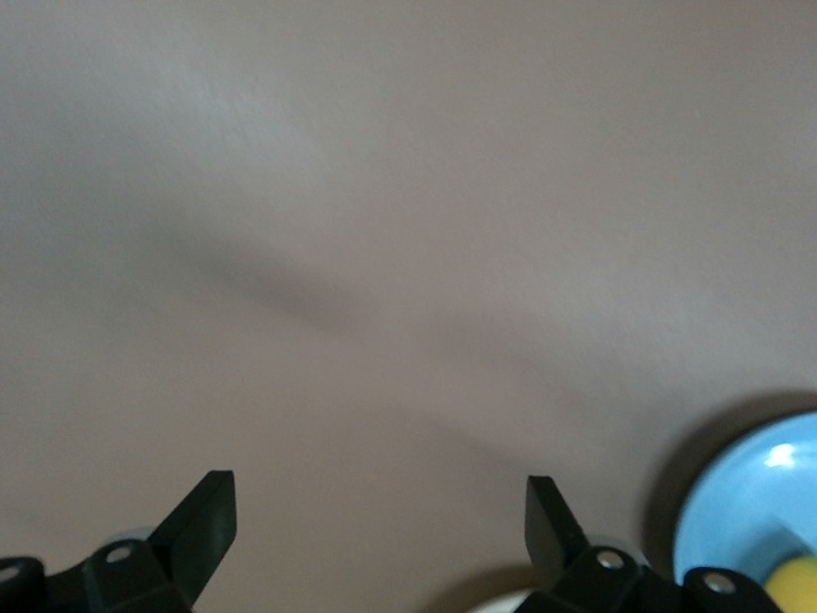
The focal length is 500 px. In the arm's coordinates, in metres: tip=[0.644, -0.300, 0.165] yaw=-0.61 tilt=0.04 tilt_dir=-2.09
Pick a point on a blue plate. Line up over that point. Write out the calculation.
Blue plate: at (747, 520)
Going straight down, the gripper lands at: (396, 373)
Gap right in the picture: about 0.240 m
Gap up in the picture: about -0.108 m
Picture right, in the arm's axes = (cos(yaw), sin(yaw)) = (cos(-0.61), sin(-0.61)) = (0.820, -0.573)
Picture up, in the arm's axes = (-sin(yaw), cos(yaw)) = (0.573, 0.820)
Move = gap right * picture right + gap up * picture up = 0.240 * (0.820, -0.573) + (-0.108) * (0.573, 0.820) = (0.135, -0.226) m
Target = tip + move = (0.644, -0.300) + (0.135, -0.226) = (0.779, -0.526) m
Distance to move = sqrt(0.135^2 + (-0.226)^2) = 0.263 m
Lined up before moving (within 0.02 m)? 0.263 >= 0.02, so no
